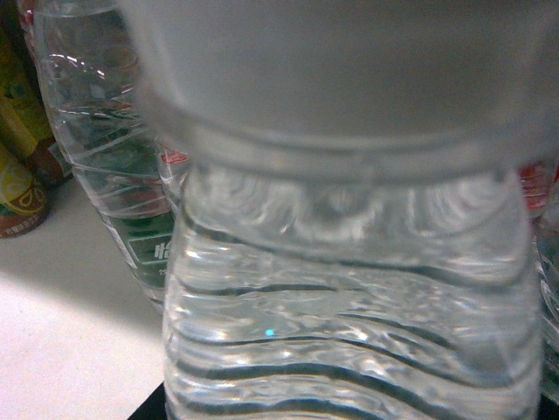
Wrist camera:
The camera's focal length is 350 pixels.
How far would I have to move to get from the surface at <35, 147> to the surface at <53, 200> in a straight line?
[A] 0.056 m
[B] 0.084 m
A
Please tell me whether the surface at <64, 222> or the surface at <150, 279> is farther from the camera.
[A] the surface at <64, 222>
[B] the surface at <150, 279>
A
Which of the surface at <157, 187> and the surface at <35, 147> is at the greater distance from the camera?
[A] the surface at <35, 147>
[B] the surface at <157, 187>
A
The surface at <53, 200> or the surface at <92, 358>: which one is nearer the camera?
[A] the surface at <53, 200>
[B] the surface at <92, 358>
B
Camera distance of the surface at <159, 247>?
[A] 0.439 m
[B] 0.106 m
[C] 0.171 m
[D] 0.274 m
C
